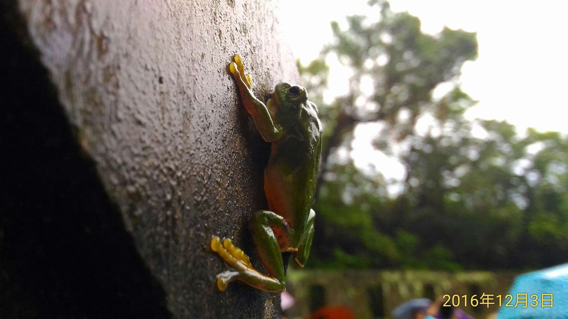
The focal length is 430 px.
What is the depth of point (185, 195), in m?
0.086
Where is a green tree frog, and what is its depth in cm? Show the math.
Pixel: (279, 184)
Opposite edges: (267, 291), (287, 83)
Apparent size = √((287 - 267)² + (291 - 83)²) = 209 px
Real size ≈ 5.4 cm
Distance from the camera = focal length · real size / apparent size = 430 · 5.4 / 209 = 11.1 cm
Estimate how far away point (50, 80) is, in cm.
6.7
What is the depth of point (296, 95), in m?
0.117
